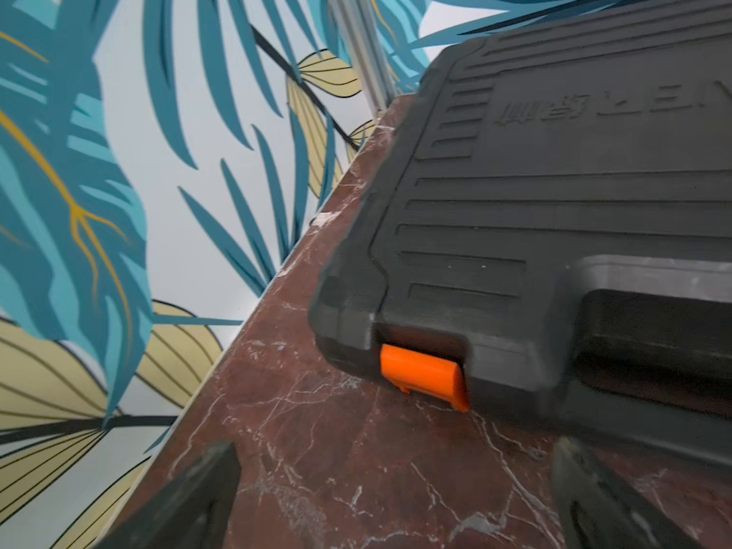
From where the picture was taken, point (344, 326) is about sixteen centimetres away.
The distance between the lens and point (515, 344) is twelve centimetres.
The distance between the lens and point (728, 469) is ten centimetres.
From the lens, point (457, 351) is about thirteen centimetres away.
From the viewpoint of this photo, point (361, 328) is fifteen centimetres away.
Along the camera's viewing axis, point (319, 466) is twenty centimetres out.
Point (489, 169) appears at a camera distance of seventeen centimetres.
